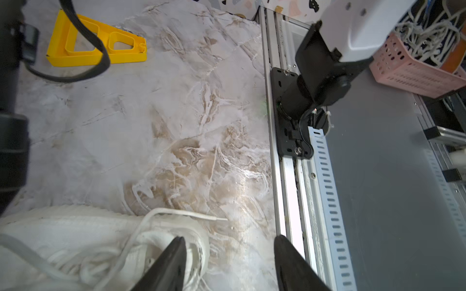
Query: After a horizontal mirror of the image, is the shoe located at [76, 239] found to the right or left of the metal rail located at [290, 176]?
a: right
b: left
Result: a
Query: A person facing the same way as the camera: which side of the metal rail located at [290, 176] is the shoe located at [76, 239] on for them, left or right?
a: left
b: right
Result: a
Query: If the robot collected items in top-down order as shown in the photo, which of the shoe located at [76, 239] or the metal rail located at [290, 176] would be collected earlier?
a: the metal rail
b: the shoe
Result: a
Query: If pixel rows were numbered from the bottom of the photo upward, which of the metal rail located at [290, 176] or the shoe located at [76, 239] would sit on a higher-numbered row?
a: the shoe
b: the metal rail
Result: b
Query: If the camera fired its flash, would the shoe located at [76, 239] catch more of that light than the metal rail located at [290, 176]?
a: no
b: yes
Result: b
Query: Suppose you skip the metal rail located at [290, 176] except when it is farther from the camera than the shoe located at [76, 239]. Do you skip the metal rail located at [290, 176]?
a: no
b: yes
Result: a
